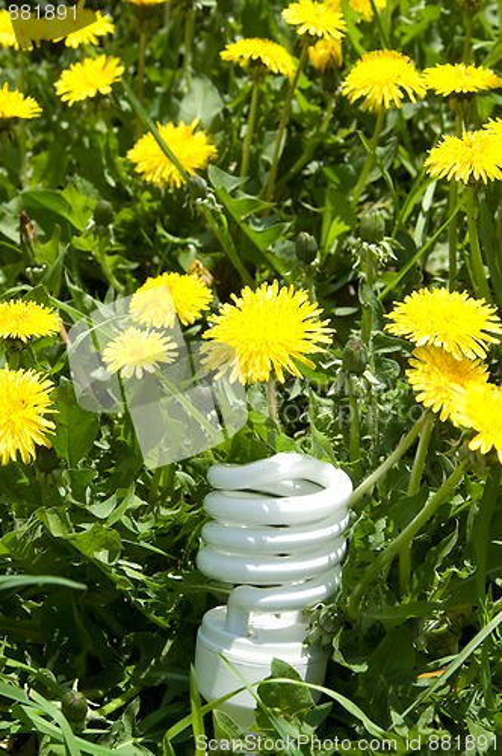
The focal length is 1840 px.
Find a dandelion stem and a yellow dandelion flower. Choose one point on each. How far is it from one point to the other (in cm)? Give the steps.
Dandelion stem: pixel (413, 493), depth: about 67.4 cm
Yellow dandelion flower: pixel (266, 333), depth: about 65.6 cm
Difference across the image: about 7.9 cm
Depth difference = 67.4 - 65.6 = 1.8 cm
Distance = sqrt(difference across the image^2 + depth difference^2) = sqrt(7.9^2 + 1.8^2) = 8.1 cm
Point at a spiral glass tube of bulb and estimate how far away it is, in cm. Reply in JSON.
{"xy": [268, 569], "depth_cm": 64.1}
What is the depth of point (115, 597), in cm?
69.9
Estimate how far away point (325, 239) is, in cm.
89.2
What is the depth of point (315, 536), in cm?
64.1
